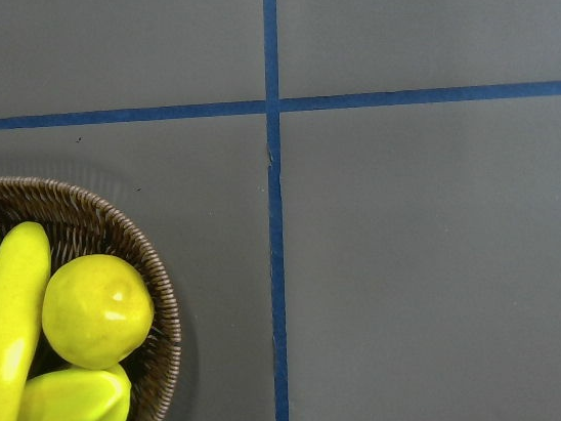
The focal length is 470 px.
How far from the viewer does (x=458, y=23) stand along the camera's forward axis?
0.35m

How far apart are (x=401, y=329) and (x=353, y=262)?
61 mm

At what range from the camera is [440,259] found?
35.4cm

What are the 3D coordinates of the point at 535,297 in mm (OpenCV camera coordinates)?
(186, 63, 347)

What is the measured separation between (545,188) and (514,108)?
63 millimetres

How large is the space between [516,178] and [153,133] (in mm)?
277

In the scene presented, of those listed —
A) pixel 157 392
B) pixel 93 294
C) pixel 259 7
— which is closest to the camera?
pixel 93 294

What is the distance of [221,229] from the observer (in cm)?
37.0

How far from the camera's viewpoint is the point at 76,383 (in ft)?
1.04

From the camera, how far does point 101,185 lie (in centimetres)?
38.0

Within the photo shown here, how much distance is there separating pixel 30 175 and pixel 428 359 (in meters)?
0.35

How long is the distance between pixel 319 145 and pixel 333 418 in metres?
0.21

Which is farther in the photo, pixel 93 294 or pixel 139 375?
pixel 139 375

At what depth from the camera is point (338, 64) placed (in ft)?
1.18

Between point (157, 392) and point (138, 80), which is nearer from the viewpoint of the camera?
point (157, 392)

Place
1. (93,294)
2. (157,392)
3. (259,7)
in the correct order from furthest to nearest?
(259,7), (157,392), (93,294)

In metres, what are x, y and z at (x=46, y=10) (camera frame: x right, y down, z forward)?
(-0.192, -0.164, 0.385)

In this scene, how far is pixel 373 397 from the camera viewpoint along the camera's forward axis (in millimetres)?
359

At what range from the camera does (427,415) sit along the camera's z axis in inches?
13.99

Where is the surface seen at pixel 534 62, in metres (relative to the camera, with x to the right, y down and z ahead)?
(0.184, -0.107, 0.344)

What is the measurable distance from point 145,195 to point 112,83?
0.09 metres

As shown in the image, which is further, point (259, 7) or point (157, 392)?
point (259, 7)

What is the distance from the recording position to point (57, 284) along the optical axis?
311mm
